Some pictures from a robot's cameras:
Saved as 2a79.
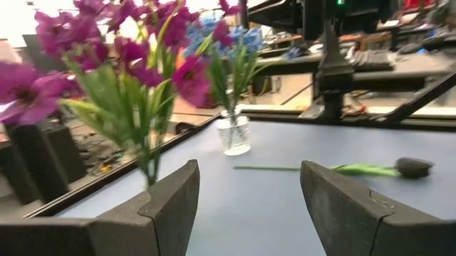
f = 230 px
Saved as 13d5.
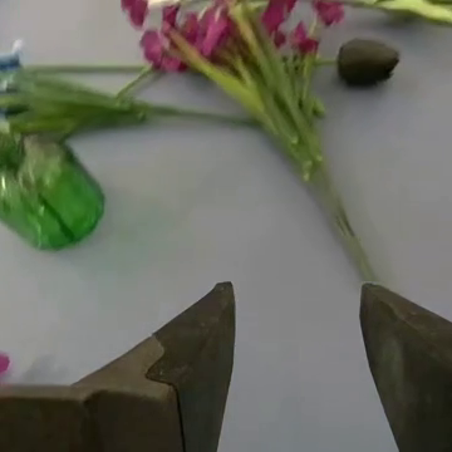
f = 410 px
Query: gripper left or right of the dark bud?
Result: left
